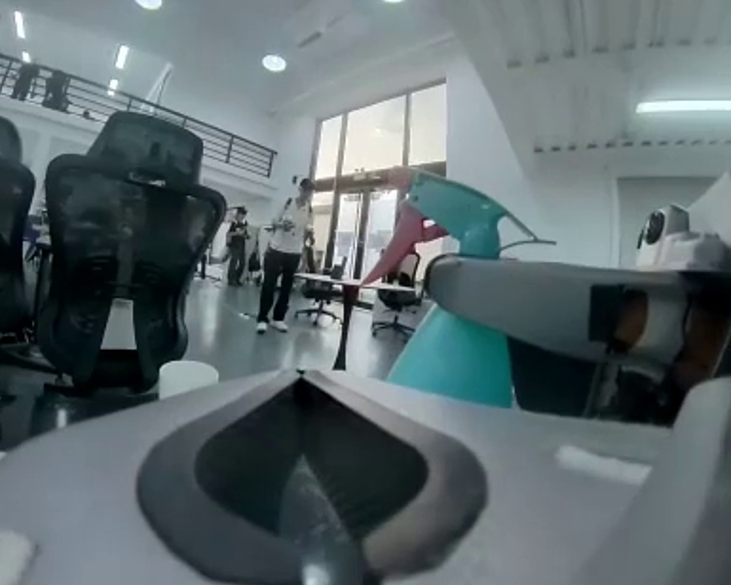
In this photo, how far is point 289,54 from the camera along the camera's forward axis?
13.498 ft

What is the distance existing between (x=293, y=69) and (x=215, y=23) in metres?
1.823

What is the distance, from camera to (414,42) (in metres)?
3.461

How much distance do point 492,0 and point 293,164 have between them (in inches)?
212.07

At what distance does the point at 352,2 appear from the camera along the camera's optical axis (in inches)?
116.05

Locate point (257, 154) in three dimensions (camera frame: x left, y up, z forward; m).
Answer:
(2.440, 3.162, 5.759)

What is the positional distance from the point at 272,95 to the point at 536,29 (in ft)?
19.322

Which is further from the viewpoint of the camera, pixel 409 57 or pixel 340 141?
pixel 340 141

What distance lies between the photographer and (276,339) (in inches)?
109.69

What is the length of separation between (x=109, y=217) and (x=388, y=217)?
470.9cm

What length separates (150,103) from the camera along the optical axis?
141.68 inches

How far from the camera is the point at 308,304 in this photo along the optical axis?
439.5 centimetres

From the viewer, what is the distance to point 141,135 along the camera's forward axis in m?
0.495

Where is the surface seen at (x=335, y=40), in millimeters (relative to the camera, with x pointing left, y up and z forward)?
(315, 4327, 3790)

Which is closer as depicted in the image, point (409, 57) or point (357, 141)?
point (409, 57)

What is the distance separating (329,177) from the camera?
563.6cm

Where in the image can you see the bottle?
(466, 331)
